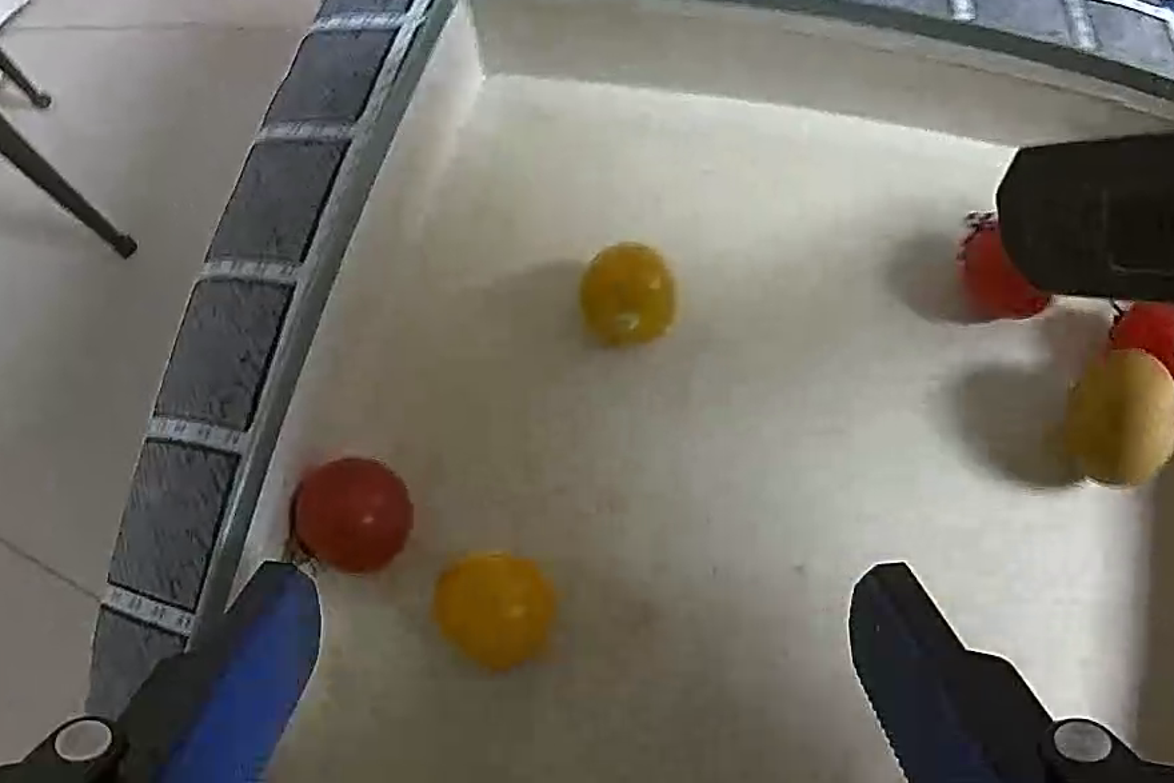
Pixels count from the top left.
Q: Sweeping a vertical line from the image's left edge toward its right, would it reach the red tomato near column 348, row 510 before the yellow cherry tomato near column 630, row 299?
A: yes
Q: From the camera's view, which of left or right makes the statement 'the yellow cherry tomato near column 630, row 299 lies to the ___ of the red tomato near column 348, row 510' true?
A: right
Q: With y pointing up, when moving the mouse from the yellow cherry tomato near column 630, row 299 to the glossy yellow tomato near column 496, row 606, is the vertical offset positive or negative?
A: negative
